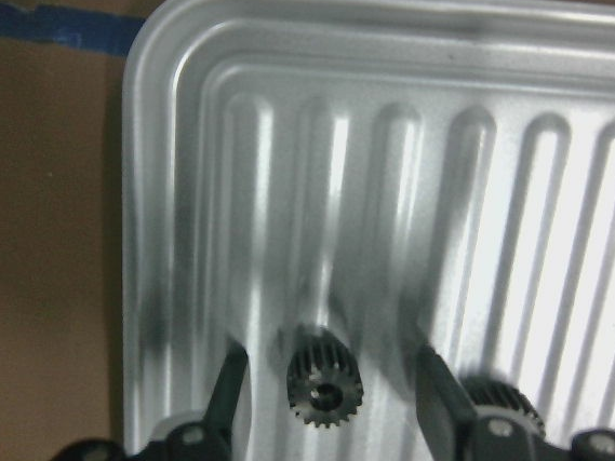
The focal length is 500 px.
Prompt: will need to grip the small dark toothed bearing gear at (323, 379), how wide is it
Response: 2.0 cm

